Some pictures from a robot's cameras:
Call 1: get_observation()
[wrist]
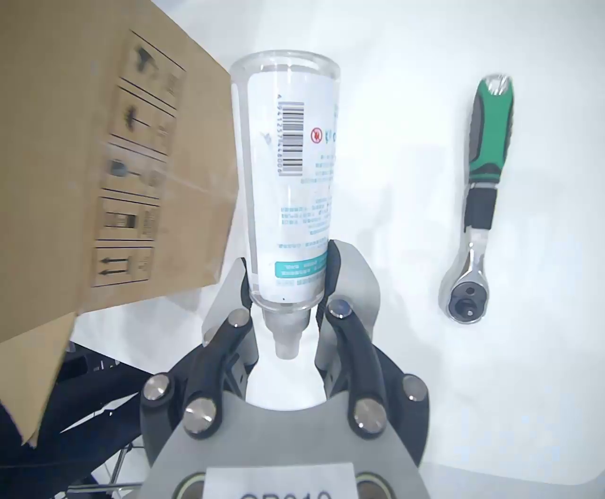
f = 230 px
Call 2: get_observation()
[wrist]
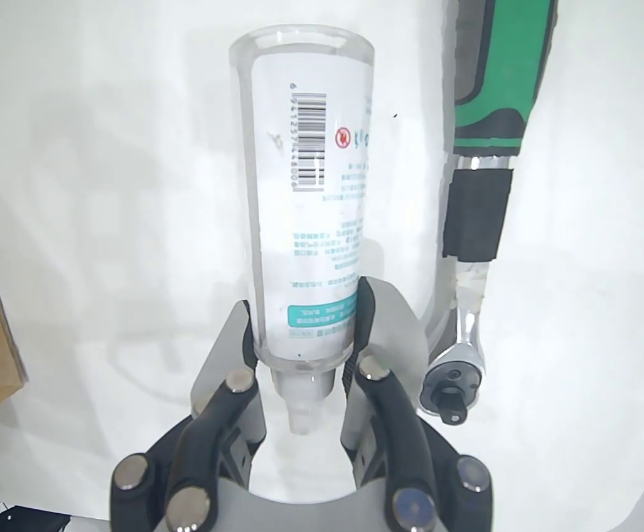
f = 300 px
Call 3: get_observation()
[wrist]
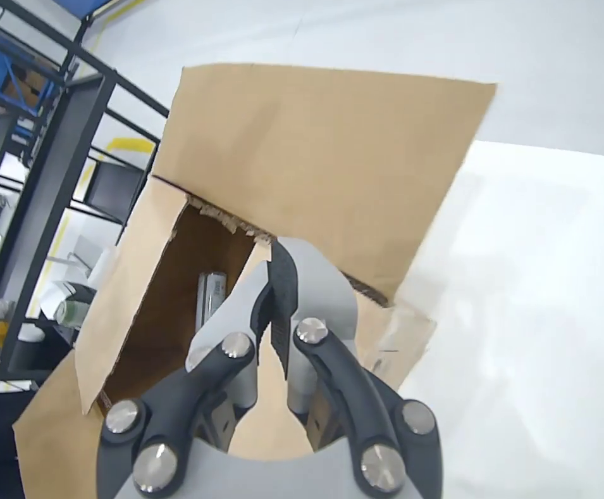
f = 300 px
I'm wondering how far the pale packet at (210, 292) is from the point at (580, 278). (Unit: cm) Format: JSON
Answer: {"answer_cm": 38.3}
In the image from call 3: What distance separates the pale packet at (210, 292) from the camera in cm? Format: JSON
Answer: {"answer_cm": 40.1}
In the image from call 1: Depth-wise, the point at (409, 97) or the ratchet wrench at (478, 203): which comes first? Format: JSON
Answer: {"answer": "ratchet wrench at (478, 203)"}
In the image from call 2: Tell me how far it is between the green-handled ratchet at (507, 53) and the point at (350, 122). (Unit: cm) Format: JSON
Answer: {"answer_cm": 5.4}
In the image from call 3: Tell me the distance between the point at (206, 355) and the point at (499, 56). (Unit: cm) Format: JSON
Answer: {"answer_cm": 130.3}
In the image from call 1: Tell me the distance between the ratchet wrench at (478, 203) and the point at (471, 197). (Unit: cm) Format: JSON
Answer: {"answer_cm": 0.7}
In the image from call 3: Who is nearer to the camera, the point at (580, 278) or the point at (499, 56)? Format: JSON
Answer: {"answer": "point at (580, 278)"}
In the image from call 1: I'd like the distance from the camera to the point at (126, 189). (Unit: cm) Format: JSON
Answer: {"answer_cm": 16.9}
